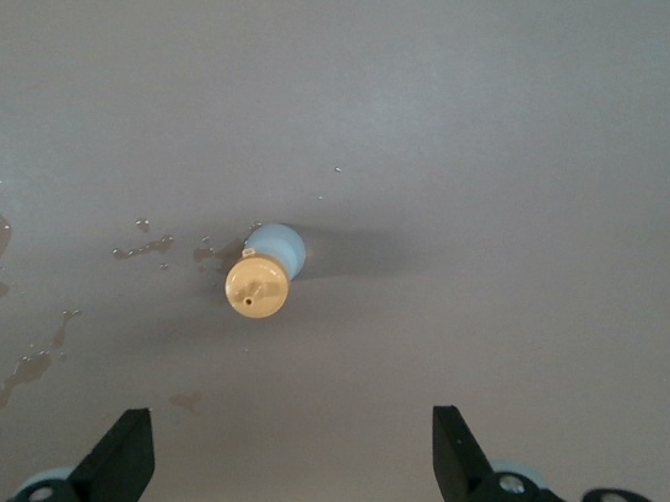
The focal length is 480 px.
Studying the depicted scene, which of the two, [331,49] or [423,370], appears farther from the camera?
[423,370]

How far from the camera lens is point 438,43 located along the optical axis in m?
0.52

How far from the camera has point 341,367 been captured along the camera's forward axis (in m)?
0.59

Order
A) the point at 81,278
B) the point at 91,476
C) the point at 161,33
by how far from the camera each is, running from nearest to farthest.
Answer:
1. the point at 91,476
2. the point at 161,33
3. the point at 81,278

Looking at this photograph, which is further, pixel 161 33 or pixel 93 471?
pixel 161 33

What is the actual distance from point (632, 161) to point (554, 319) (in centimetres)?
20.6

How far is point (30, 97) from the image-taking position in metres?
0.52

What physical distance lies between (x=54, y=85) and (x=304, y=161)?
295 millimetres

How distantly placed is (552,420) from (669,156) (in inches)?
13.70

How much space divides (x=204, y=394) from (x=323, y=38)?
44.7 centimetres

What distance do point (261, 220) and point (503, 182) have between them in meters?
0.28

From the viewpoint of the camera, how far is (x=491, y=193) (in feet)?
1.82

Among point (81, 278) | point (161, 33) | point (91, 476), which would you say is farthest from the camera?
point (81, 278)

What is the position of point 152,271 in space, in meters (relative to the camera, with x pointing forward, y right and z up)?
(0.562, -0.218, -0.025)

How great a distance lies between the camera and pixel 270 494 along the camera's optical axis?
0.62m

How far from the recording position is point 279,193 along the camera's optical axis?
54.9 centimetres

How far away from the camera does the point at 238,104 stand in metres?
0.53

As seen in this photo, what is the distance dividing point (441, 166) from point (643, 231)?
25.7 centimetres

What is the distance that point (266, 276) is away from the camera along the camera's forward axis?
38.7 cm

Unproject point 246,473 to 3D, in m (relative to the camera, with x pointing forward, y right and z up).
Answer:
(0.612, -0.115, -0.286)

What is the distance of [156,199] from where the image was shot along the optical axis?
21.54 inches

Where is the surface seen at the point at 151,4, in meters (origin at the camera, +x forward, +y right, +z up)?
(0.509, -0.202, 0.272)

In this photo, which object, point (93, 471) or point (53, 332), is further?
point (53, 332)
